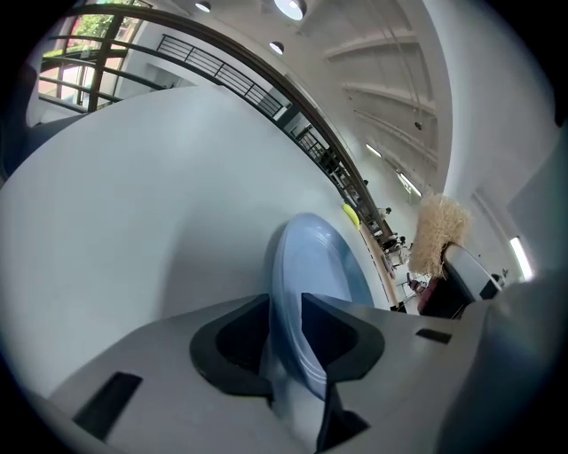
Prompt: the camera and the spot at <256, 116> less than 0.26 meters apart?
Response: No.

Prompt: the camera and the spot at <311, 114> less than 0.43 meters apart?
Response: No.

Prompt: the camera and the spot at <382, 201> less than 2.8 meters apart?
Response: No.

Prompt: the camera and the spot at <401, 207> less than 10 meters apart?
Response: Yes.

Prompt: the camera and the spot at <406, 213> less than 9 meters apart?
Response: Yes.

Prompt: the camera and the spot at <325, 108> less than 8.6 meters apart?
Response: Yes.

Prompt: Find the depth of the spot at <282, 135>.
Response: Roughly 0.62 meters.

